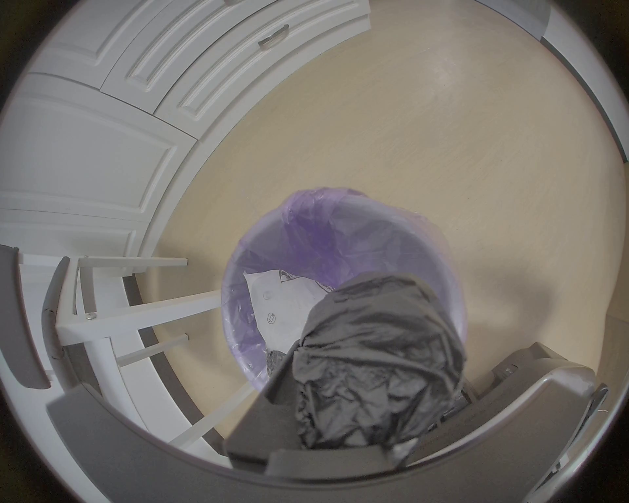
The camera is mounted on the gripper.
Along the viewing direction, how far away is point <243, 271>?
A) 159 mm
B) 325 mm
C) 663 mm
A) 159 mm
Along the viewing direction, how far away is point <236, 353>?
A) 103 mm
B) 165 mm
B) 165 mm
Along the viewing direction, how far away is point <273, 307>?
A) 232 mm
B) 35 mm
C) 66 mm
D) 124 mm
D) 124 mm
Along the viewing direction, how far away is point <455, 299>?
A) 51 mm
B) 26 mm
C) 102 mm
C) 102 mm
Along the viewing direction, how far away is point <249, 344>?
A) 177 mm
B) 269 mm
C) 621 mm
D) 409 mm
A) 177 mm
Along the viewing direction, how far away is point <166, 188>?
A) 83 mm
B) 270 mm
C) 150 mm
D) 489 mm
D) 489 mm
